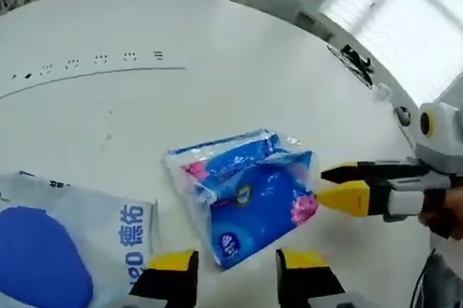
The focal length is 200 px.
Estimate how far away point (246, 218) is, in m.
0.162
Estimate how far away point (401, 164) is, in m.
0.168
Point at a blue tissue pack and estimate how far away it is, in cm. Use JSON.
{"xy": [242, 183], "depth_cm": 15.7}
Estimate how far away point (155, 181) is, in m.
0.151
